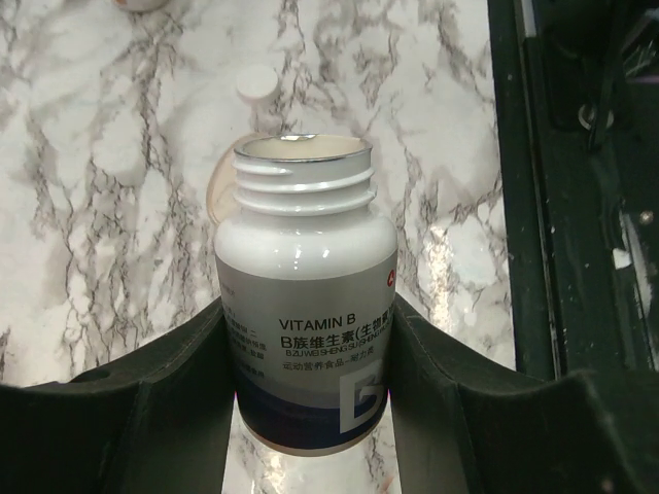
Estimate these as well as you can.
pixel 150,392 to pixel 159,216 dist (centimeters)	28.6
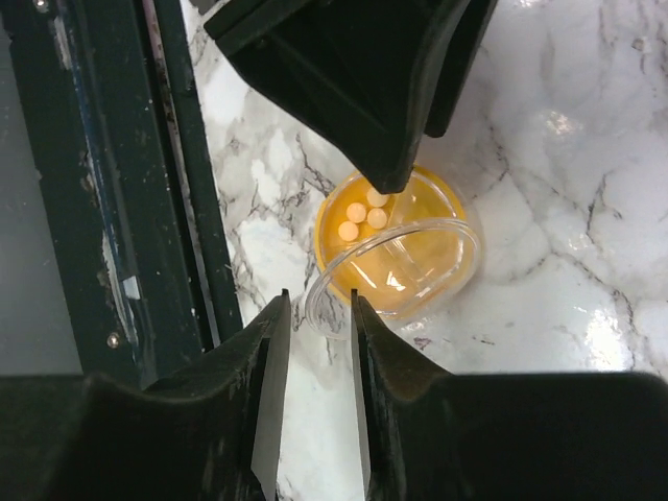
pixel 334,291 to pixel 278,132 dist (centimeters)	9.3
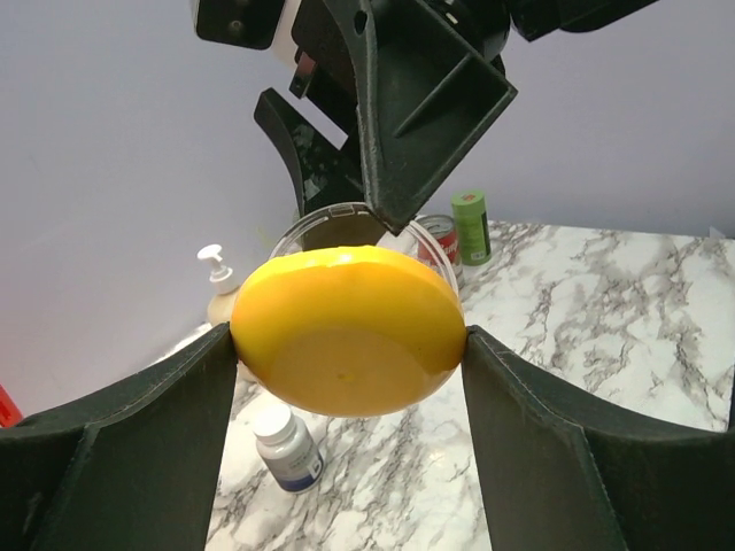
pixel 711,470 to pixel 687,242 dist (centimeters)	70.7
